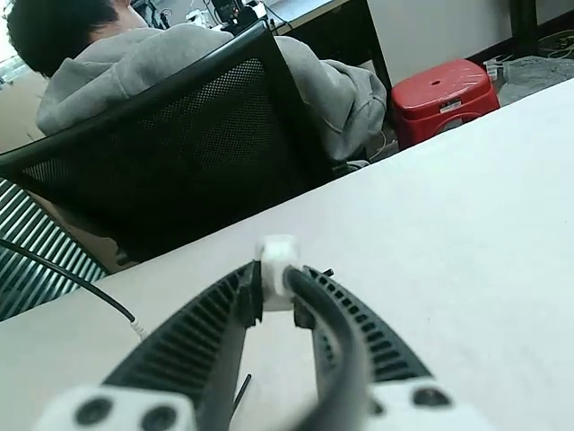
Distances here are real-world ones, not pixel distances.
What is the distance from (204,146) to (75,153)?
15.9 cm

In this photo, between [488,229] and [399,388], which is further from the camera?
[488,229]

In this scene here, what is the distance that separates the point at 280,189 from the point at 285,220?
185 millimetres

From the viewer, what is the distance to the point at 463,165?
40.4 centimetres

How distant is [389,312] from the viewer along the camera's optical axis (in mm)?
310

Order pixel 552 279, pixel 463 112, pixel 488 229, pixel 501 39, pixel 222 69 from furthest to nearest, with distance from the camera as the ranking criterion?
pixel 501 39 → pixel 463 112 → pixel 222 69 → pixel 488 229 → pixel 552 279

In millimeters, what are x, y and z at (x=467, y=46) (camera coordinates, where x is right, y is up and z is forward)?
(653, 575, 1440)

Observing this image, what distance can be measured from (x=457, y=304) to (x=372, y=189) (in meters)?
0.173

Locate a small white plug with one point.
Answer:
[278, 253]

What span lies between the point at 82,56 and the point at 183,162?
0.187 metres

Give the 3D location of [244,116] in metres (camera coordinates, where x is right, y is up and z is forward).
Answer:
(-0.050, 0.124, 0.542)

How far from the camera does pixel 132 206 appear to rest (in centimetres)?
59.8

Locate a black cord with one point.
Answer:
(241, 393)

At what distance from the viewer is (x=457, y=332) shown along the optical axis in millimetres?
275

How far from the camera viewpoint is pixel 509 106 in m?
0.445

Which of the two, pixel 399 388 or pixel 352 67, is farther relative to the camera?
pixel 352 67

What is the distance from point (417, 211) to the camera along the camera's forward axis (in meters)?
0.383

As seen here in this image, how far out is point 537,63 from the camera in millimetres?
1388

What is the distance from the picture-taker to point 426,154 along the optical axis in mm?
443
